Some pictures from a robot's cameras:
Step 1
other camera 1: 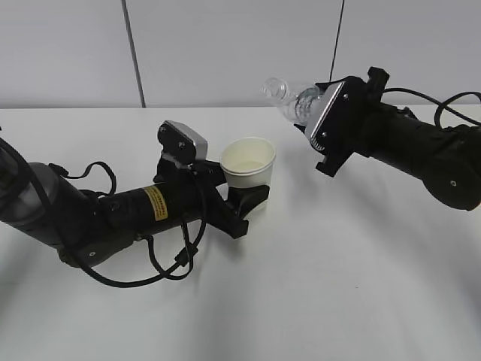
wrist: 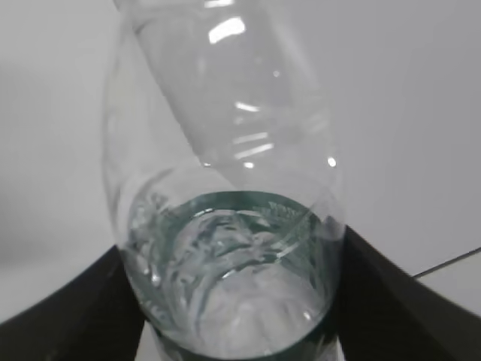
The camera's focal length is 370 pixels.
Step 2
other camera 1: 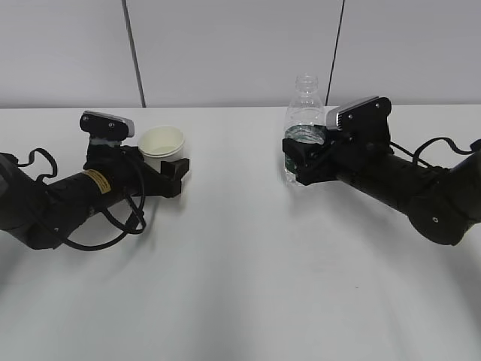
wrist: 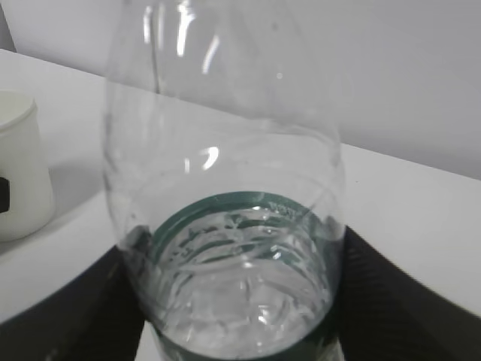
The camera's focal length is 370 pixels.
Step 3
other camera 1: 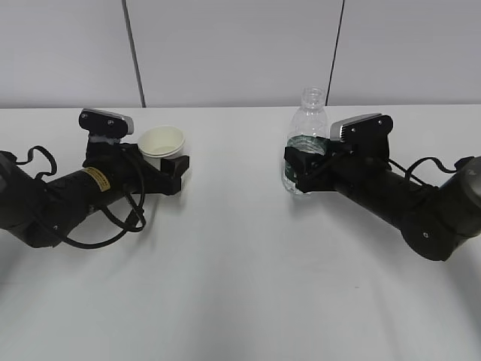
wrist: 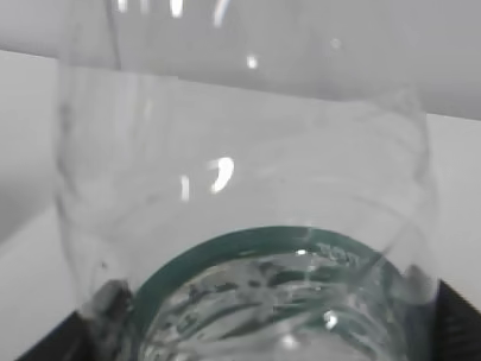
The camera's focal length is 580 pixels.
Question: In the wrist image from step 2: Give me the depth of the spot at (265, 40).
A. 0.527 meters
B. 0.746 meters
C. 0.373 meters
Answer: C. 0.373 meters

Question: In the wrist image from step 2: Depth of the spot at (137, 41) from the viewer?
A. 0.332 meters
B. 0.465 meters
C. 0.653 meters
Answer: B. 0.465 meters

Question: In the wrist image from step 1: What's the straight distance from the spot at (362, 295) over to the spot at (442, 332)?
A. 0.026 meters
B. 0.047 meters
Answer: A. 0.026 meters

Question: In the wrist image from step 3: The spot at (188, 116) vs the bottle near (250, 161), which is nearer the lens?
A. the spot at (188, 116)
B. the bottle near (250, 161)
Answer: B. the bottle near (250, 161)

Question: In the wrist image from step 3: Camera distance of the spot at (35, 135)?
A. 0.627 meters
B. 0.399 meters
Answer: B. 0.399 meters

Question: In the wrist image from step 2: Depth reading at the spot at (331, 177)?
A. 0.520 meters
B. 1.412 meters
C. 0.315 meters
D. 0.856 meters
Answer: C. 0.315 meters

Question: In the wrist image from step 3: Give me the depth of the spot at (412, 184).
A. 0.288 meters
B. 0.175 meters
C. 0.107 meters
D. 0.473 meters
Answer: A. 0.288 meters

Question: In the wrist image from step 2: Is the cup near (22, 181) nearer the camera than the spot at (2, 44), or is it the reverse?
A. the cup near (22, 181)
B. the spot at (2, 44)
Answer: A. the cup near (22, 181)

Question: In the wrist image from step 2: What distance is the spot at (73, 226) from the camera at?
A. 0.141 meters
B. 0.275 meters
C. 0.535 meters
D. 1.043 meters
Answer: B. 0.275 meters

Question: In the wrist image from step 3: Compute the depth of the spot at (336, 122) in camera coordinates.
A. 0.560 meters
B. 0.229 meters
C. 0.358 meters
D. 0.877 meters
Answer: C. 0.358 meters

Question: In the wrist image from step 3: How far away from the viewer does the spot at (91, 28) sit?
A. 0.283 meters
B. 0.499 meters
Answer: B. 0.499 meters

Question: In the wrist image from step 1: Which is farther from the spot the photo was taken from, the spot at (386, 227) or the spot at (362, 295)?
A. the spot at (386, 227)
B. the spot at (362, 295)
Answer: A. the spot at (386, 227)

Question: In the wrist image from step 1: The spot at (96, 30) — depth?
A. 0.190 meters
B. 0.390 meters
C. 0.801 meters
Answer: B. 0.390 meters

